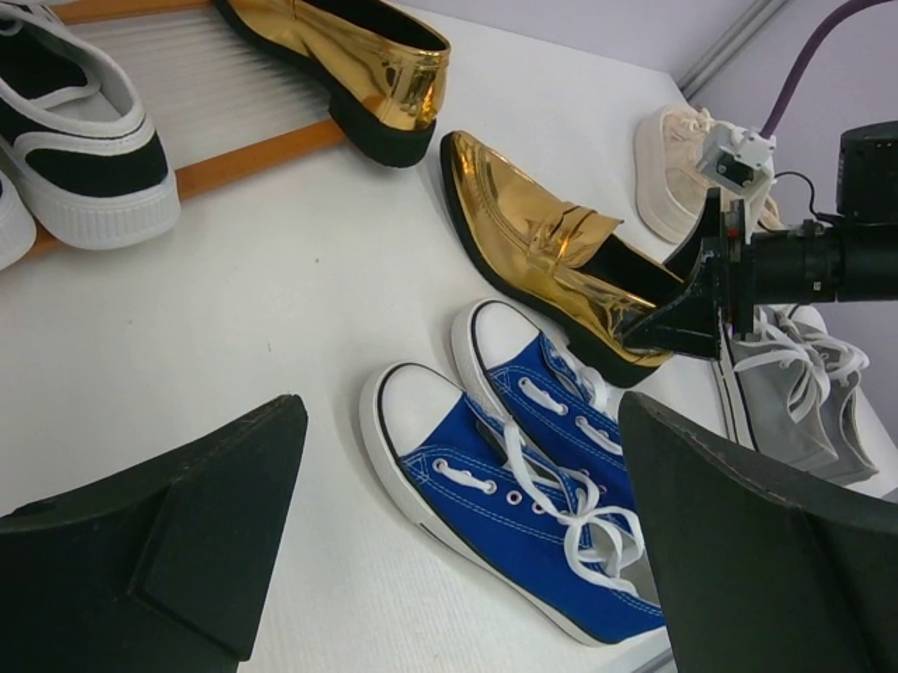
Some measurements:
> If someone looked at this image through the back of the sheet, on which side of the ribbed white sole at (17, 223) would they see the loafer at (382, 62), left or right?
left
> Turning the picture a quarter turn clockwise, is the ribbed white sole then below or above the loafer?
above
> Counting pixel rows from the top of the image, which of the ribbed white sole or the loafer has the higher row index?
the ribbed white sole
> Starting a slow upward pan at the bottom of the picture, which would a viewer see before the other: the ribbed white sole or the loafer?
the ribbed white sole
